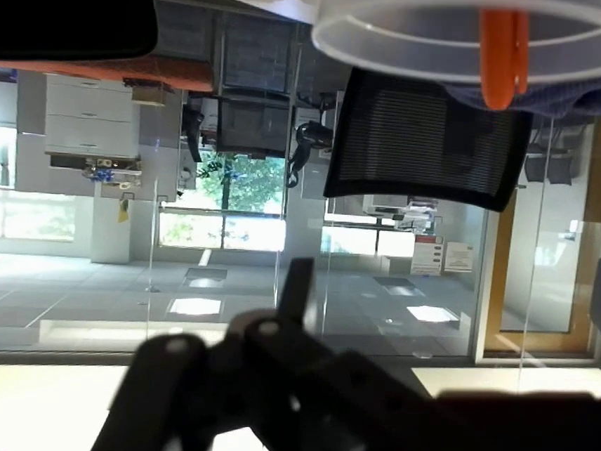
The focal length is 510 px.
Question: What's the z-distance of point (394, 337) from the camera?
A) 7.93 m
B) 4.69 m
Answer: B

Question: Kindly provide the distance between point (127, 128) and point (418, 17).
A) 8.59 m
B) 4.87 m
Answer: B

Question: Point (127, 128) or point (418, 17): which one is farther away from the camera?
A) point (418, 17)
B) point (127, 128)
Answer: B

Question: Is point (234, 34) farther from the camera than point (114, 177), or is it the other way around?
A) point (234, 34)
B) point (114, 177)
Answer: B

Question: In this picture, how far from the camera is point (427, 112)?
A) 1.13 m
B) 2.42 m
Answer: A

